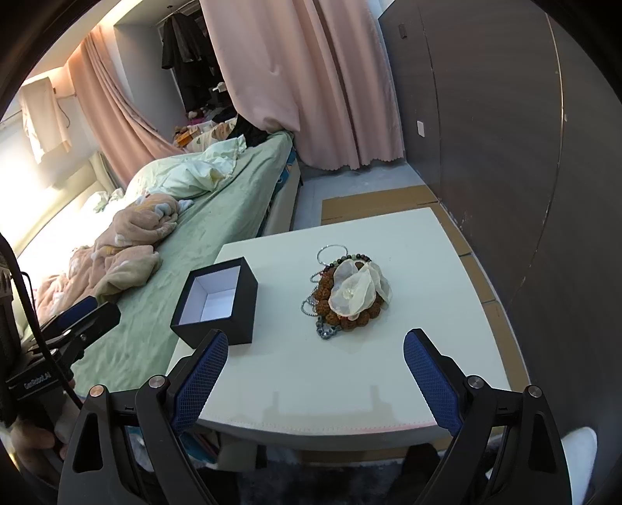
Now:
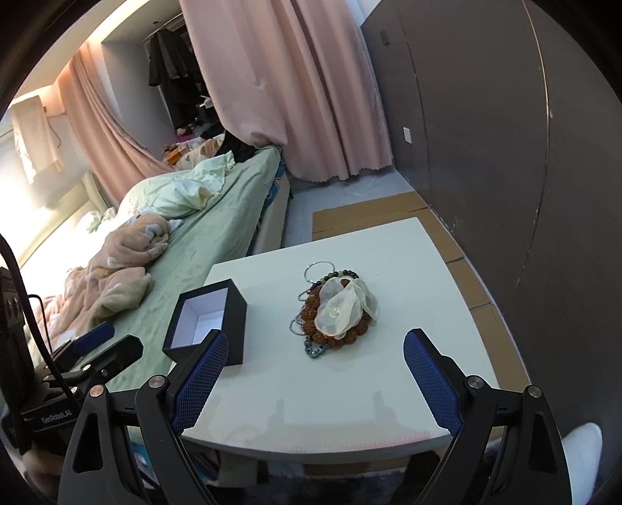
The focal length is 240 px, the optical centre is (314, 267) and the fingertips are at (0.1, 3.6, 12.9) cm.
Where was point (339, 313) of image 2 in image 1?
[353, 294]
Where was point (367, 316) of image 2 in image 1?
[380, 299]
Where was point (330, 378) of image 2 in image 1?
[339, 361]
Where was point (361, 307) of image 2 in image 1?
[375, 290]
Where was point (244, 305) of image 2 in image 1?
[255, 284]
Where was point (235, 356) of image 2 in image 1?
[244, 336]
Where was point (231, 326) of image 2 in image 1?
[242, 306]
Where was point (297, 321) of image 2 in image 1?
[309, 302]
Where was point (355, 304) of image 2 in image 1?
[370, 286]
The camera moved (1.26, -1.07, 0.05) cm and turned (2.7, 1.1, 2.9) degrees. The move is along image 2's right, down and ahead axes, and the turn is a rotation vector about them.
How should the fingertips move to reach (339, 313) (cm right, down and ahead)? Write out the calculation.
Match in image 1: (353, 294)
Lens distortion: small
Corrected for the turn = (353, 294) rotated by (-2.7, -1.1, -2.9) degrees = (350, 304)
Parallax in x = 350 - 339 = 11 px
Pixels from centre = 350 - 314 = 36 px
Depth = (focal length * move right - pixels from centre * move ahead) / parallax = (240 * 1.26 - 36 * 0.05) / 11 = (302.4 - 1.8) / 11 = 300.6 / 11 = 27.3 cm
Right of the camera = (x - centre x) * depth / focal length = (339 - 314) * 27.3 / 240 = 2.8 cm
Down from the camera = (y - centre y) * depth / focal length = (313 - 267) * 27.3 / 240 = 5.2 cm
From the fingertips = (right, down, depth) - fingertips = (2.8, 5.2, 27.3) - (0.1, 3.6, 12.9) = (2.7, 1.6, 14.4) cm
Would closing now pinch that exact spot? no
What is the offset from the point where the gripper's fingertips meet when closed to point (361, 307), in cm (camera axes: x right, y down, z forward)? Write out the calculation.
Match in image 1: (375, 290)
Lens distortion: small
Corrected for the turn = (375, 290) rotated by (-2.7, -1.1, -2.9) degrees = (372, 298)
Parallax in x = 372 - 361 = 11 px
Pixels from centre = 372 - 314 = 58 px
Depth = (focal length * move right - pixels from centre * move ahead) / parallax = (240 * 1.26 - 58 * 0.05) / 11 = (302.4 - 2.9) / 11 = 299.5 / 11 = 27.2 cm
Right of the camera ≈ 5.5 cm
Down from the camera ≈ 4.6 cm
From the fingertips = (right, down, depth) - fingertips = (5.5, 4.6, 27.2) - (0.1, 3.6, 12.9) = (5.4, 1.0, 14.3) cm
Would closing now pinch that exact spot? no
